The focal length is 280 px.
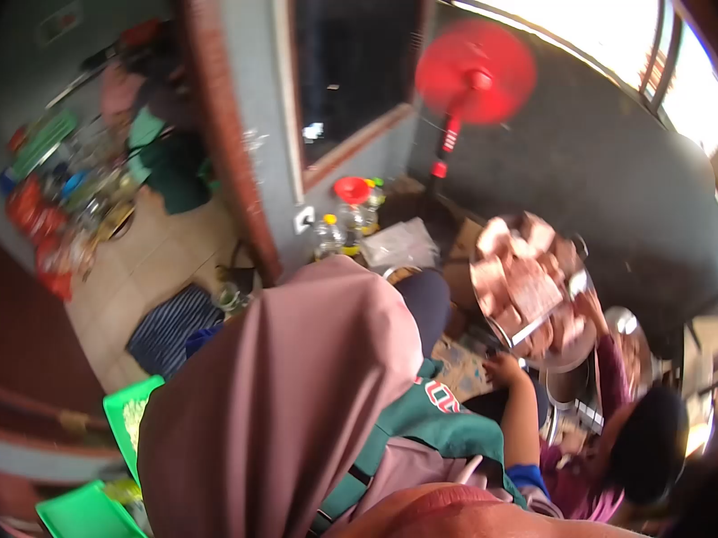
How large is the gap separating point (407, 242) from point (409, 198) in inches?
7.43

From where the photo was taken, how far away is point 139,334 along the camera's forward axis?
796 mm

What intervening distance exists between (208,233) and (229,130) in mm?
764

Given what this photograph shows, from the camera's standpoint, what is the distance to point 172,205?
3.492 ft

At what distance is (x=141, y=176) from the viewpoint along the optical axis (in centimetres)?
99.0

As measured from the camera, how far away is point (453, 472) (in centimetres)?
20.2

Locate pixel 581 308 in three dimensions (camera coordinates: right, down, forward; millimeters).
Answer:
(769, 137, 718)

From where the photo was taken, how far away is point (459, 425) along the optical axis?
243 millimetres

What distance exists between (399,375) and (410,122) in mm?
1202

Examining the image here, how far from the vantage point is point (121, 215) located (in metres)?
0.998

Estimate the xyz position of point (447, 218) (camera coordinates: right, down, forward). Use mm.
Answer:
(429, -239, 1276)

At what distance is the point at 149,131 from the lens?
2.887ft

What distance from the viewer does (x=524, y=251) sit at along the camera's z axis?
2.704 feet

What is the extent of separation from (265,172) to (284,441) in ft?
1.980

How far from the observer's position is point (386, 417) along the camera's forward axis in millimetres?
218

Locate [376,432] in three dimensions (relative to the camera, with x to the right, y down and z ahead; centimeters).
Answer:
(1.6, 12.8, 19.0)

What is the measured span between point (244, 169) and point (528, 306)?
32.73 inches
